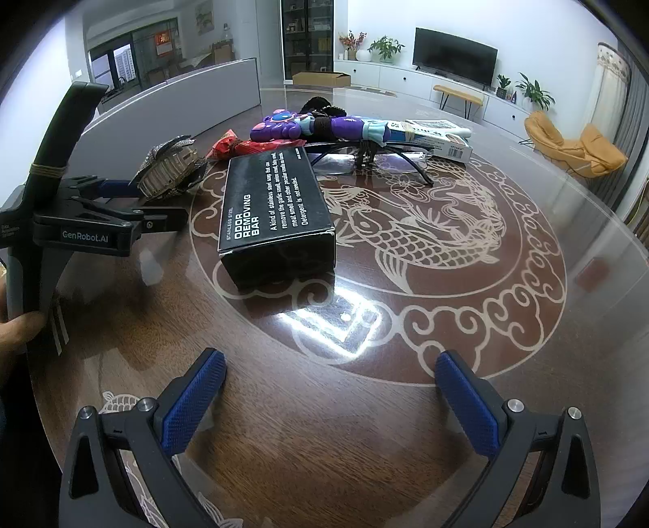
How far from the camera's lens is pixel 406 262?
0.15 metres

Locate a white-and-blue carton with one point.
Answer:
(438, 134)

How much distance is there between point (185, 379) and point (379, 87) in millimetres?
3059

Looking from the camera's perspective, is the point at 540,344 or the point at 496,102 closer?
the point at 540,344

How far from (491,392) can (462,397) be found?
0.01 m

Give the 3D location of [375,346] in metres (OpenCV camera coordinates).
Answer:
(0.023, 0.034, 0.121)

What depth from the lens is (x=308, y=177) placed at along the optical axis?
0.14 m

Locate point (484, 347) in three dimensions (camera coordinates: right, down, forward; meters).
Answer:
(0.088, 0.038, 0.118)

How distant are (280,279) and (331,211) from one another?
7.0cm

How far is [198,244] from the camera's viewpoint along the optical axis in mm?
164

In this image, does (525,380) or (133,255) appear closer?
(525,380)

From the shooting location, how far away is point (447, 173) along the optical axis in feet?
0.73

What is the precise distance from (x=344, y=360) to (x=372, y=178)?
16.3 cm

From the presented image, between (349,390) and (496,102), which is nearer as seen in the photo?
(349,390)

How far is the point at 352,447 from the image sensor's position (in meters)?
0.09

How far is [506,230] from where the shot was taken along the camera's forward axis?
175mm

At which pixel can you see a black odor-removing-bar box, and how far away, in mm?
[272,203], 131 mm

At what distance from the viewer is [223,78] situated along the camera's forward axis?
271 mm

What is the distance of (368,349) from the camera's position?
0.12m

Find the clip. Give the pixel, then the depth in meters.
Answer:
[170, 171], 0.172 meters
